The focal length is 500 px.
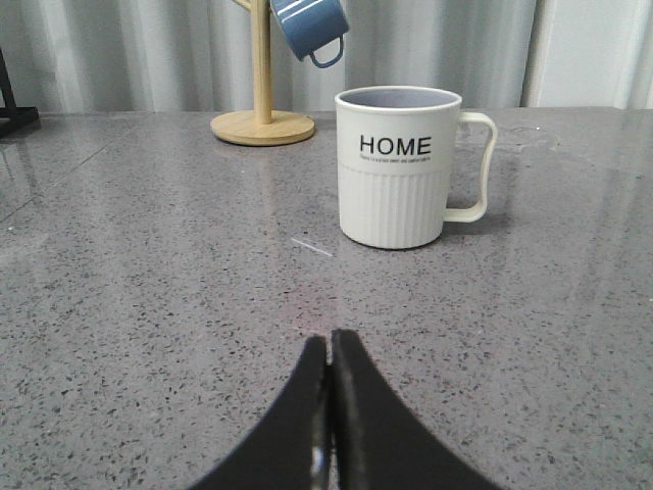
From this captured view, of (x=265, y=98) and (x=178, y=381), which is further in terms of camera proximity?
(x=265, y=98)

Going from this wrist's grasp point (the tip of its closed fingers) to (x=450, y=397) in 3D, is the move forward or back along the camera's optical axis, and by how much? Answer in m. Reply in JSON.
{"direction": "forward", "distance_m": 0.104}

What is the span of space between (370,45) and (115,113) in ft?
1.298

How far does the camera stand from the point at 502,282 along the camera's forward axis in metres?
0.308

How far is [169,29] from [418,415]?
0.683 meters

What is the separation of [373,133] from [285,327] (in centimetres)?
13.1

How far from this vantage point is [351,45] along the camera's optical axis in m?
0.759

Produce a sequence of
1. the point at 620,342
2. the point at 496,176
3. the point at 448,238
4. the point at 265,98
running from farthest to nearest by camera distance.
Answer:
the point at 265,98 > the point at 496,176 > the point at 448,238 > the point at 620,342

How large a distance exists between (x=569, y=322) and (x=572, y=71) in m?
0.589

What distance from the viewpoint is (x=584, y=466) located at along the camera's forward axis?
190 mm

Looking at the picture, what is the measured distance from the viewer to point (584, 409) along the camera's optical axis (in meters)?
0.214

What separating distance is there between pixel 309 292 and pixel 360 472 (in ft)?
0.763

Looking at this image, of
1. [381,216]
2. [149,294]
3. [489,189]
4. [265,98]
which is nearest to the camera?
[149,294]

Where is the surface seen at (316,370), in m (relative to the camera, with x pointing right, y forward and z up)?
(-0.001, 0.094, -0.026)

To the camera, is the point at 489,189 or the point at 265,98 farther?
the point at 265,98

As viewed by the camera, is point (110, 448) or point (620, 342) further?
point (620, 342)

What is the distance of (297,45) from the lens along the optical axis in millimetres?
548

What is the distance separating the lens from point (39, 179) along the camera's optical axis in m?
0.475

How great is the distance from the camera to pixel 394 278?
0.311 metres

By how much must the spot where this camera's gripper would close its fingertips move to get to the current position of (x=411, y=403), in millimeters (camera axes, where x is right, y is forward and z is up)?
(35, 101, -41)

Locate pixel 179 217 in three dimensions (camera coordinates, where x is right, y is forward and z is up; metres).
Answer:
(-0.113, 0.395, 0.012)

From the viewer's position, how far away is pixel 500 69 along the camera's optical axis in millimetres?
767

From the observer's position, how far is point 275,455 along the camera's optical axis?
0.069m

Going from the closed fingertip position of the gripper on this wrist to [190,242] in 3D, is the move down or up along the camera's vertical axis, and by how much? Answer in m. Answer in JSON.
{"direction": "up", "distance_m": 0.025}

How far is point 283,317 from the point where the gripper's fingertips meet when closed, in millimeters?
159

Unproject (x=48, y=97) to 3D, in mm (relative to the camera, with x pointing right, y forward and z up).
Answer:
(-415, 766, 205)

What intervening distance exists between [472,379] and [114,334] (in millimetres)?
179
